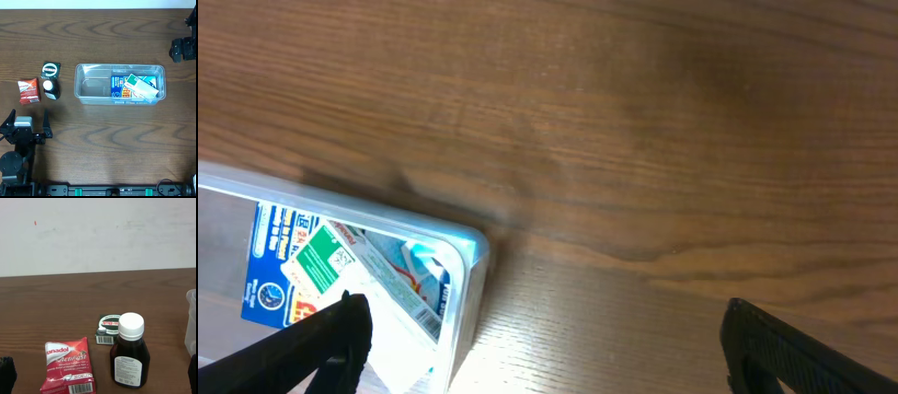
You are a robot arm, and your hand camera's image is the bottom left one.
For the tool to point directly at the packet at (69, 375), does it move up or down in the camera picture?
down
Would the gripper still be short of the packet at (69, 375) after advancing 2 inches in the direction it points?
yes
Horizontally speaking, is the packet at (69, 375) right of the tool tip?
no
